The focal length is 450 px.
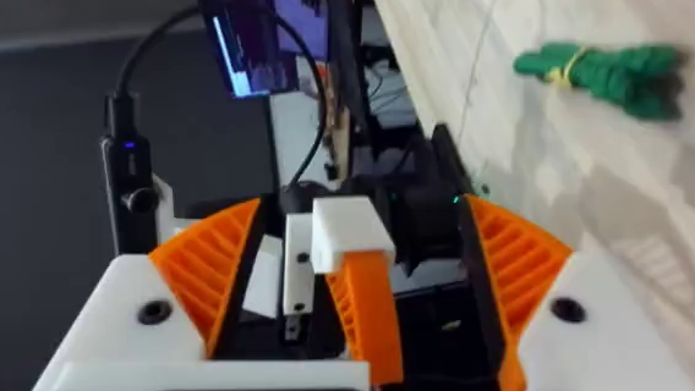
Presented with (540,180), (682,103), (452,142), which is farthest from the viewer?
(452,142)

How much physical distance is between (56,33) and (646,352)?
2651 millimetres

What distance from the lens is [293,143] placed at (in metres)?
1.95

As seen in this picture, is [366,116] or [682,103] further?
[366,116]

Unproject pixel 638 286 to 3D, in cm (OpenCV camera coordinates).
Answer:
(16.2, 5.1, 24.8)

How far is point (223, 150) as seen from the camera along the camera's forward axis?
1.94 meters

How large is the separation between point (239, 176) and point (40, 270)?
0.86 meters

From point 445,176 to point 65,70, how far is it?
222.3 cm

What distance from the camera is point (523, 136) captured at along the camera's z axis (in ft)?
1.12

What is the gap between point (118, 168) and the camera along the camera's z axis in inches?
11.23

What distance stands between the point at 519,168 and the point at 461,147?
0.370 ft

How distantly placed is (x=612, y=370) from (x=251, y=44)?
1.64 metres

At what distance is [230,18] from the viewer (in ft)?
4.95

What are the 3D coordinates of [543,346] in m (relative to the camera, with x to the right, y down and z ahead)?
(0.057, 0.044, 0.131)

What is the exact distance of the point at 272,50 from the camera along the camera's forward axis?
5.343ft

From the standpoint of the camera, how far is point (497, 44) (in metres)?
0.36

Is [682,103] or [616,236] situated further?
[616,236]

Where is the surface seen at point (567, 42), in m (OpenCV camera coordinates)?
(0.135, -0.095, 0.274)

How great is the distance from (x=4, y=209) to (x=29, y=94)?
1.803ft

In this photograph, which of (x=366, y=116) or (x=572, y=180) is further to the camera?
(x=366, y=116)

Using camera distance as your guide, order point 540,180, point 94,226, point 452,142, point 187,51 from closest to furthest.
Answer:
point 540,180 < point 452,142 < point 94,226 < point 187,51

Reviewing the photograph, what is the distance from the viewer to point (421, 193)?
0.45 metres

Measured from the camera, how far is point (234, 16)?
150.6 centimetres
